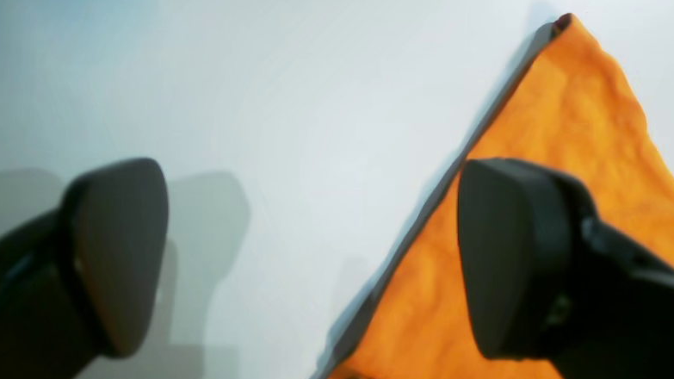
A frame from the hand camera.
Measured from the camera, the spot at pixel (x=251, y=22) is 0.20 meters away.
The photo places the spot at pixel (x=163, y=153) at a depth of 0.19 meters.
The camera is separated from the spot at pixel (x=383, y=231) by 0.22 meters.
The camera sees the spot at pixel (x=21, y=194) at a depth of 0.17 meters.
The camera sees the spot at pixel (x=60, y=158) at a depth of 0.18 meters.
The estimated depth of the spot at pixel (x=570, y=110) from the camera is 0.25 meters.
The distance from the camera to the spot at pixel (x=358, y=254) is 0.22 meters.
